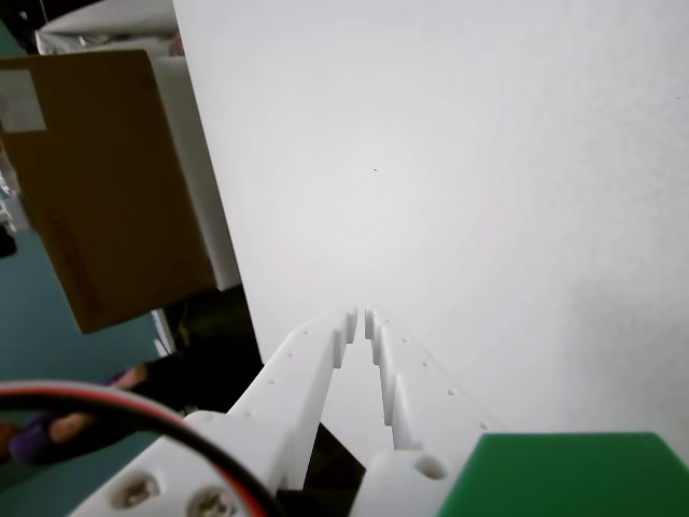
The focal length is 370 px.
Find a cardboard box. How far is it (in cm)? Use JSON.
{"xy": [109, 183], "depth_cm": 67.2}
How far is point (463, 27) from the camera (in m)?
0.129
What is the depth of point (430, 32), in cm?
14.1
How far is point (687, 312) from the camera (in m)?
0.107
